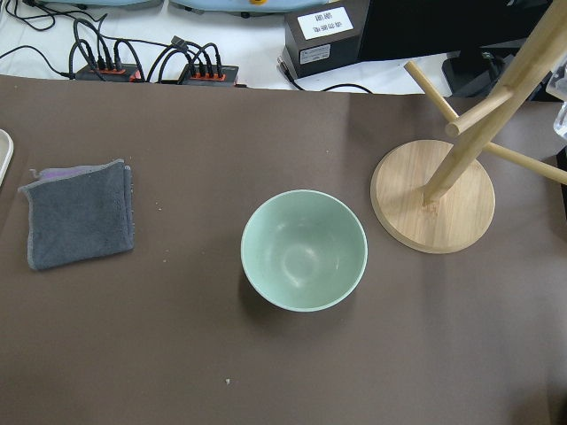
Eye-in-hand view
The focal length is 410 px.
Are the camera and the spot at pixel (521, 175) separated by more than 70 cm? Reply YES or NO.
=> NO
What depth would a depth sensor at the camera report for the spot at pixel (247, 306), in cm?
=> 46.8 cm
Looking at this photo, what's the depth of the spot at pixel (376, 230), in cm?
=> 49.8 cm
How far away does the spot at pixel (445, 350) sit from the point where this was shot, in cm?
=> 44.6 cm
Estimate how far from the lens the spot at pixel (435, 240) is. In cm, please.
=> 48.1 cm
